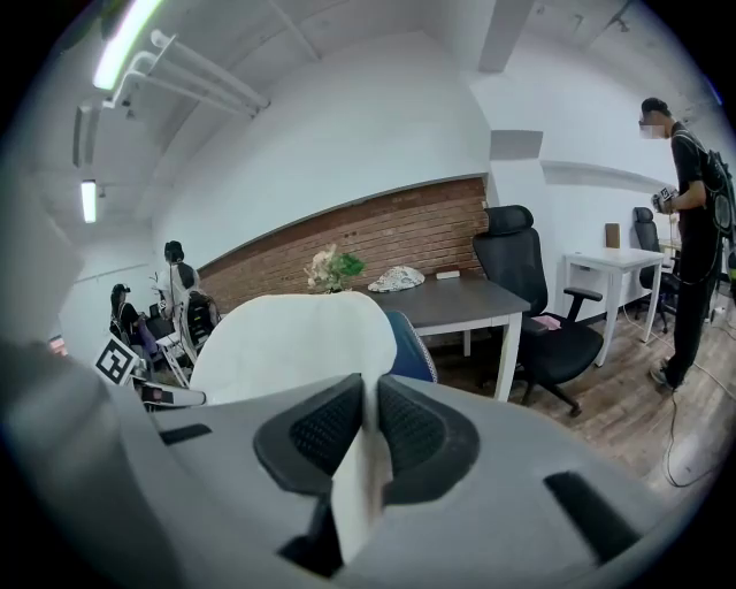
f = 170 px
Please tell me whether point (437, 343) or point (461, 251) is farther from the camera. Point (437, 343)
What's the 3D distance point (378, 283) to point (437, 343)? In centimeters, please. 77 centimeters
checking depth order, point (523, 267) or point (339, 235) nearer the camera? Point (523, 267)
